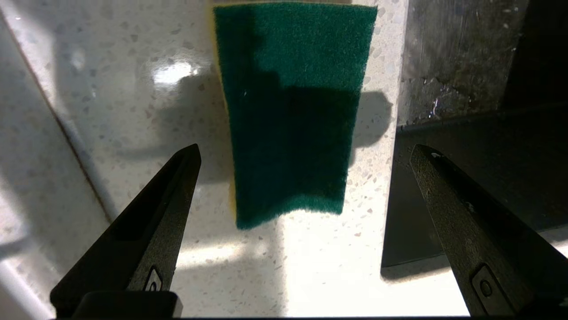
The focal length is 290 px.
**The sponge @ (x=292, y=89) and point (x=461, y=130): distance?**
36.2 cm

**Which one is less deep in the scene, point (x=378, y=233) or point (x=416, y=270)?**
point (x=378, y=233)

**How distant is point (x=171, y=216) from point (x=416, y=270)?**
20.7 cm

**Depth reading at the sponge @ (x=292, y=89)?**
11.2 cm

**How far would I have to move to get from point (x=448, y=58) to point (x=378, y=233) in a straight line?**
30.8 cm

